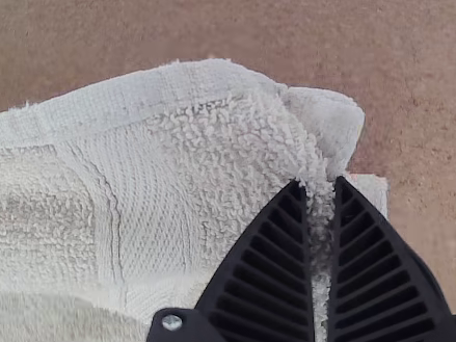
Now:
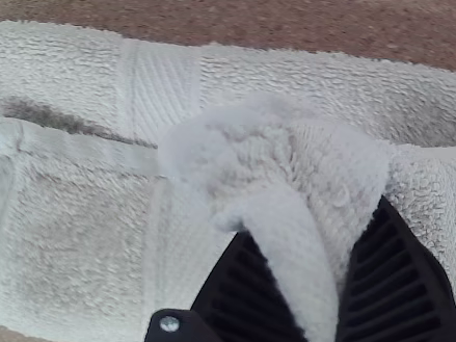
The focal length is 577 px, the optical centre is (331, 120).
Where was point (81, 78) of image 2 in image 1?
out of view
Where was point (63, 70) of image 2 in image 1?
out of view
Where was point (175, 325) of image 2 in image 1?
on the gripper
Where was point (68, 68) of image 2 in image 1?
out of view
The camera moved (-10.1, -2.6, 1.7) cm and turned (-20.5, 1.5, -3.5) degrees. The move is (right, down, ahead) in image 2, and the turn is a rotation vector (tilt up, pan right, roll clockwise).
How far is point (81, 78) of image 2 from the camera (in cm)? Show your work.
Match in image 1: out of view, so can't triangulate
Depth ≈ 15.8 cm
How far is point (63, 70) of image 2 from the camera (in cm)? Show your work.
Match in image 1: out of view, so can't triangulate
Depth ≈ 15.8 cm
